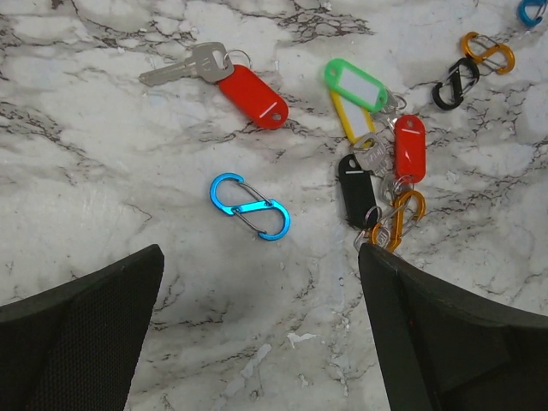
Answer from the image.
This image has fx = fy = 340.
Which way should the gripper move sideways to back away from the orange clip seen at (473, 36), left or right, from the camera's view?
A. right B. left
B. left
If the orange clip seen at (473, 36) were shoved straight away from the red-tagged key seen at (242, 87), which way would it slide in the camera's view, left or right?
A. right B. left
A. right
